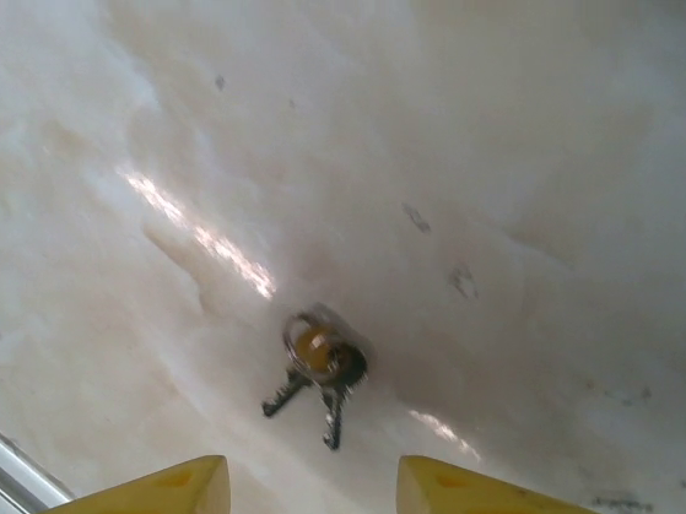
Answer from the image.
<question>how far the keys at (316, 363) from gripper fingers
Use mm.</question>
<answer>26</answer>
